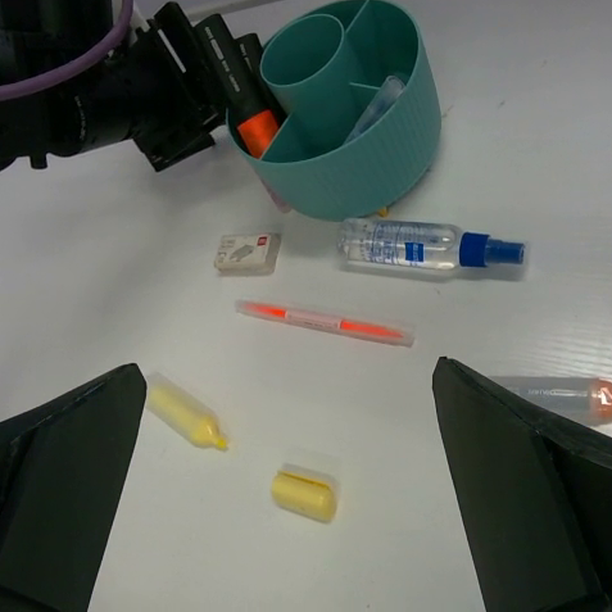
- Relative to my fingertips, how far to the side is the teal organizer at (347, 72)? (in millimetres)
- right: 33 mm
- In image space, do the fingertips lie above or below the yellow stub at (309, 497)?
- above
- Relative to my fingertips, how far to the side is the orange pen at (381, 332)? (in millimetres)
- right: 59 mm
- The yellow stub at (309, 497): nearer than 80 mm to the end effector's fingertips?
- no
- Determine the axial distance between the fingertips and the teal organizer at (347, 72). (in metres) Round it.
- 0.25 m
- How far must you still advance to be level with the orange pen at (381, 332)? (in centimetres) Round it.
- 13 cm
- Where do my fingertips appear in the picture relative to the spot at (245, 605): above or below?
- above
